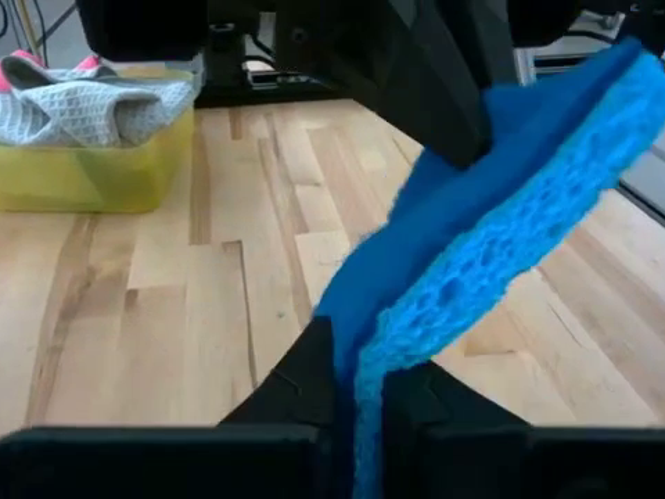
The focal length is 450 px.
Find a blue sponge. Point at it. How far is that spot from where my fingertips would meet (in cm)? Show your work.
Where the fingertips would meet: pixel (343, 331), depth: about 11.0 cm
Blue sponge: pixel (481, 219), depth: about 8.2 cm
Forward = object depth - fingertip depth = 8.2 - 11.0 = -2.8 cm
Right of the fingertips: about 2.3 cm
Down from the fingertips: about -2.5 cm
Total distance = sqrt(forward^2 + right^2 + down^2) = sqrt((-2.8)^2 + 2.3^2 + (-2.5)^2) = 4.4 cm
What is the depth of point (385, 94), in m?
0.125
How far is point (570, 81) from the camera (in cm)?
8.4
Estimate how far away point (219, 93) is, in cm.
57.4
